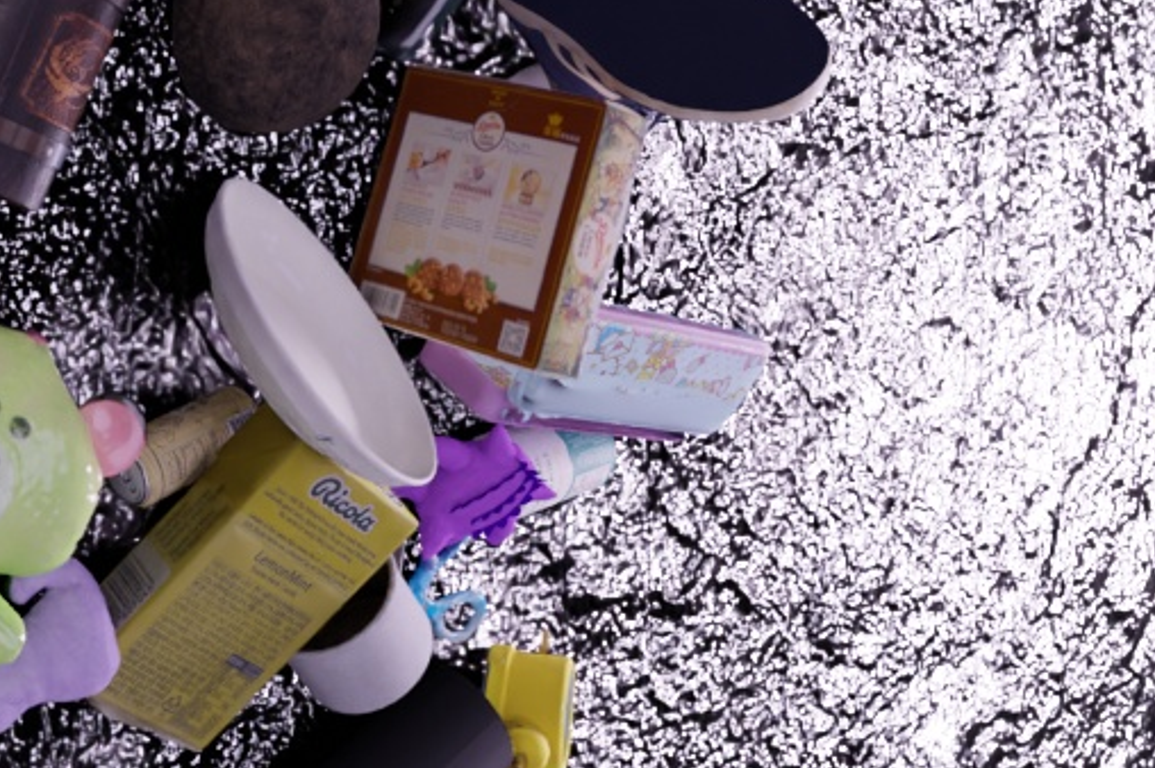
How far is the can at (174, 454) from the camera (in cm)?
107.7
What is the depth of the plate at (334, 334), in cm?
105.5
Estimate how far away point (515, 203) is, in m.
1.105
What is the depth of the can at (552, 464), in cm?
128.0
